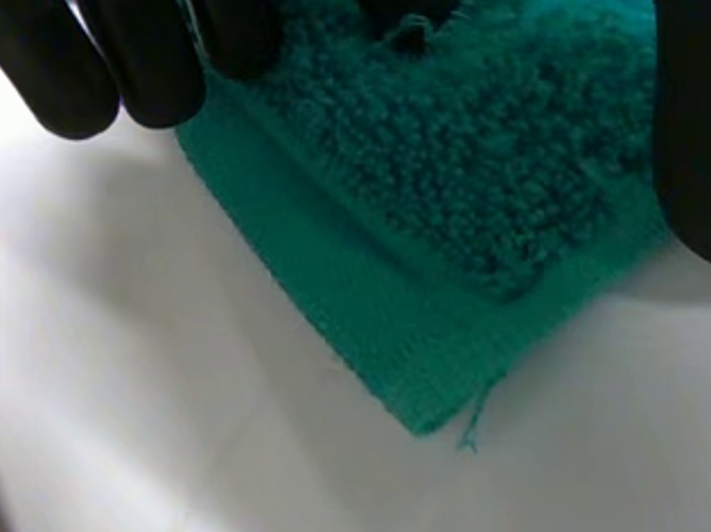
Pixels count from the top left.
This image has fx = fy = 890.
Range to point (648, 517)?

9.6cm

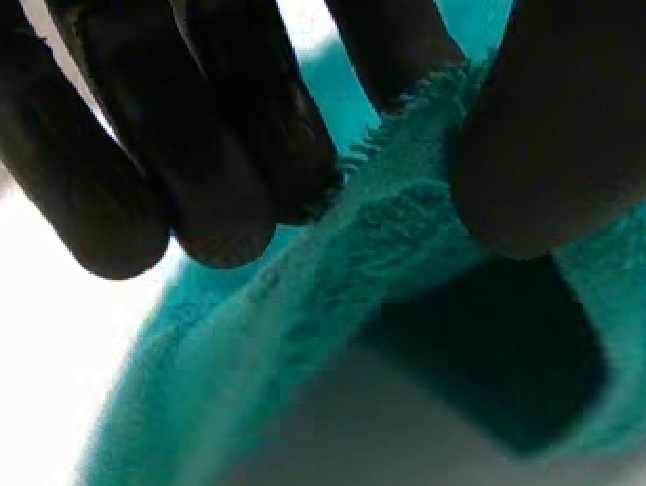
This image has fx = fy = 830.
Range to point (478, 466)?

20.0cm

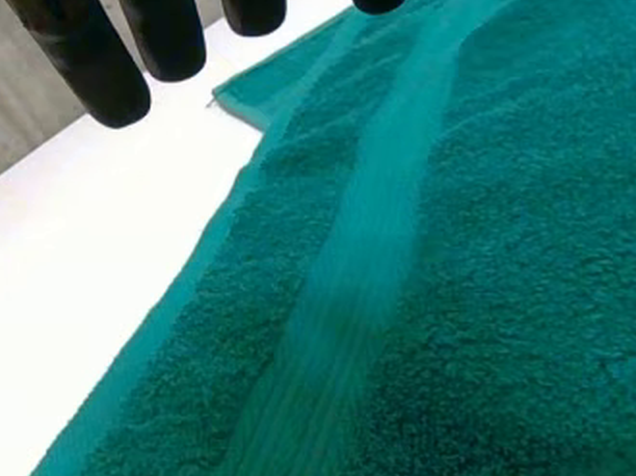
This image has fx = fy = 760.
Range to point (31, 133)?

63.3cm

